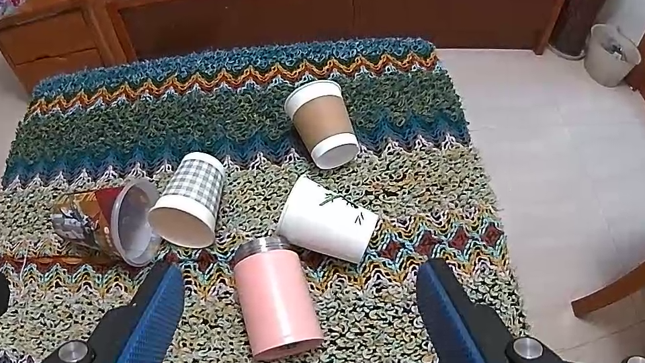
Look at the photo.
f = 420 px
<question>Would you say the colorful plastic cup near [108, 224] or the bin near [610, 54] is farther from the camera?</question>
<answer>the bin</answer>
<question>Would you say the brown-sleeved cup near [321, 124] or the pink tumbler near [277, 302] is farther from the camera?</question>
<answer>the brown-sleeved cup</answer>
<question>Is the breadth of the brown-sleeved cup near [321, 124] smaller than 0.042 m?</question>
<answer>no</answer>
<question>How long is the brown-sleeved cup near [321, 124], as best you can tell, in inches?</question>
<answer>3.9 in</answer>
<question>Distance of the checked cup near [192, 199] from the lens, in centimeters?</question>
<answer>39.3 cm</answer>
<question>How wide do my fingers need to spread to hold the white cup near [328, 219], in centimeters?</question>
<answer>5.6 cm</answer>
